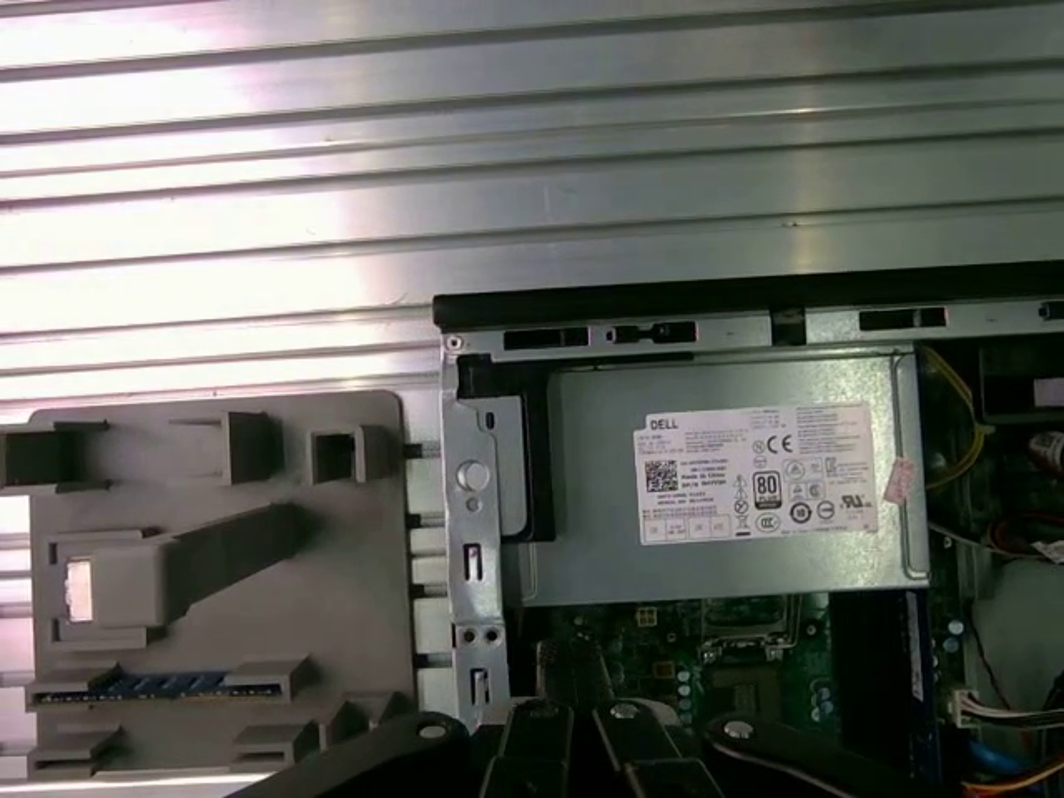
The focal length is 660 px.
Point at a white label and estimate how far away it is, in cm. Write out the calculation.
Pixel: (752, 472)
Endpoints: (638, 480), (872, 466)
Apparent span = sqrt((872 - 638)^2 + (480 - 466)^2) = 234 px
Real span ≈ 7.6 cm
Depth = focal length * real span / apparent span = 660 * 7.6 / 234 = 21.4 cm
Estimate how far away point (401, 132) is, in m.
0.38
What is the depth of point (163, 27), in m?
0.39
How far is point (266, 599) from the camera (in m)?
0.37
